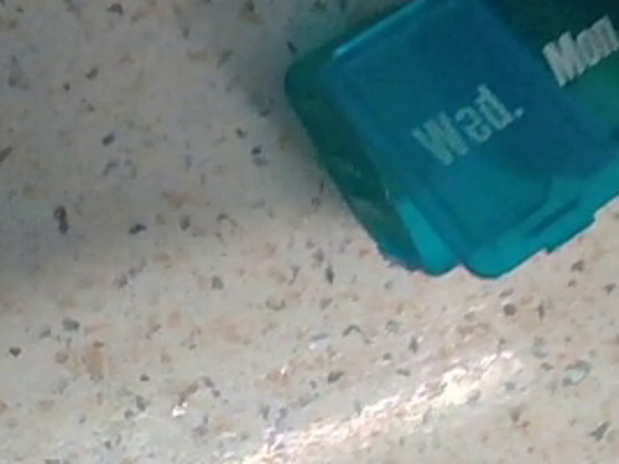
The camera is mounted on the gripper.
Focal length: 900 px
Not the pixel distance, the real one: how far is the spot at 349,178 from the spot at 312,118 in cm? A rough figure will do. Number only. Answer: 1
Are the camera and the spot at 349,178 separated by more than 7.4 centimeters? True or false? Answer: True.
Compute the depth of the spot at 190,372 in camera coordinates. (Unit: cm) A rough figure will do. Number only. Answer: 16
how far the spot at 105,347 from the spot at 597,79
(Unit: cm) A rough figure will do. Number only. Answer: 9
